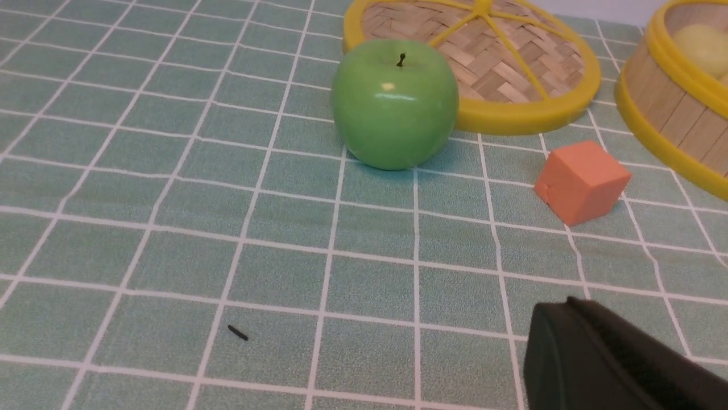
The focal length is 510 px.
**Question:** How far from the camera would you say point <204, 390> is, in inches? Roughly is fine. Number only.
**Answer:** 9

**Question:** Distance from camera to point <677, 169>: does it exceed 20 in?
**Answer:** no

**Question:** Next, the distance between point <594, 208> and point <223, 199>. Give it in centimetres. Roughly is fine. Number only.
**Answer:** 22

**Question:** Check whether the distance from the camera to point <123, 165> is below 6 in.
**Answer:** no

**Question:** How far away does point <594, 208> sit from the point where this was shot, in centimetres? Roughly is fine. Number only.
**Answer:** 32

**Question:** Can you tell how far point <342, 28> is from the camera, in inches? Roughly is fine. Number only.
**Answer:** 18

